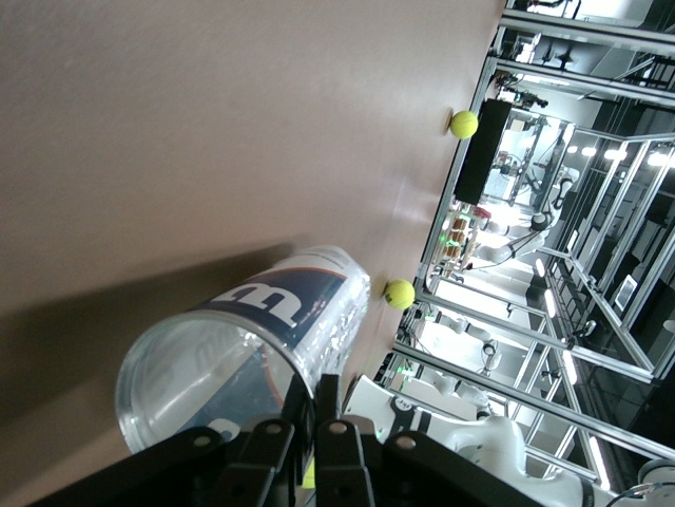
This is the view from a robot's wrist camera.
- Need depth of the can at <248, 354> from the camera. Use centimetres.
= 22.8
- How far apart are the surface at <396, 133> and the can at <248, 354> in real space, point to point (centimetres)?
= 39.7
- For the surface at <569, 411> and the surface at <103, 293>, which is farther from the camera?
= surface at <569, 411>
- Does the surface at <431, 55> sit beyond the 43 cm mark from the camera? Reply YES or NO.
= YES
- Estimate the camera's range to the surface at <396, 133>. Use centimetres.
= 53.6
